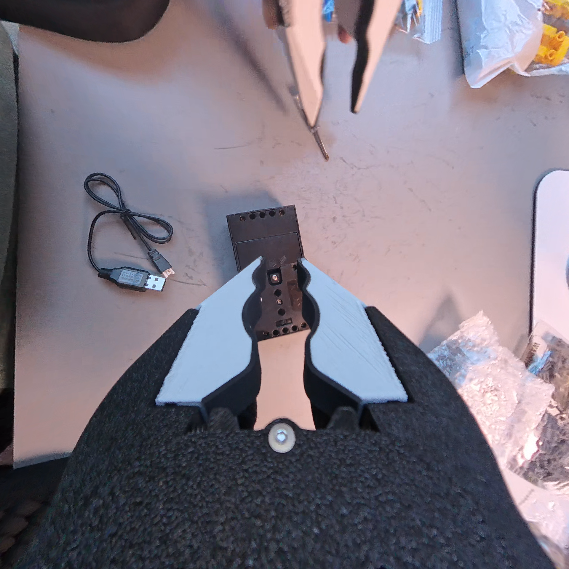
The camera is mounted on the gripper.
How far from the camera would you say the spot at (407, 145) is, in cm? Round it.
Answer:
24 centimeters
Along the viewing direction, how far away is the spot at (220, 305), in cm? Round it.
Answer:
10 centimeters
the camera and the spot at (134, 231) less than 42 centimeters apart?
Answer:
yes
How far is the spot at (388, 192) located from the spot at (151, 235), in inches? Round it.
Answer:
9 inches
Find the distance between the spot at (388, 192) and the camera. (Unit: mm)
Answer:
235 millimeters
